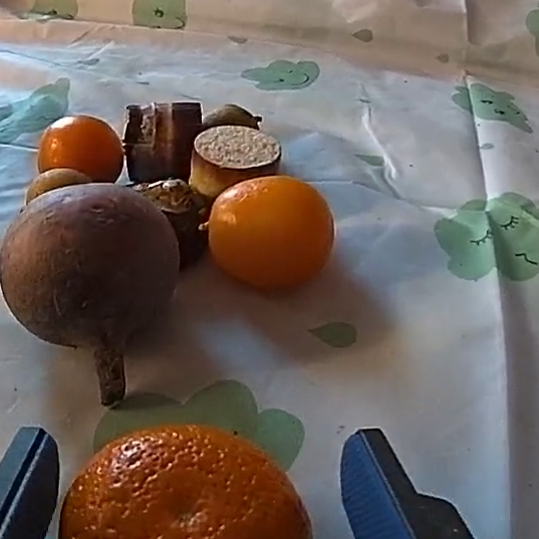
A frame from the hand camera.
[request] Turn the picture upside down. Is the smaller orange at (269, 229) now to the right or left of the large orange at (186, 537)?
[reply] Left.
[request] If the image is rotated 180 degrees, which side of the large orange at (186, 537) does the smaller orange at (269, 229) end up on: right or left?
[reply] Left.
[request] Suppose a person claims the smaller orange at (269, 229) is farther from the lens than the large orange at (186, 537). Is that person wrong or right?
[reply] Right.
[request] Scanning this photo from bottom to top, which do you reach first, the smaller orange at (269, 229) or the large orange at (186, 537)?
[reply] The large orange.
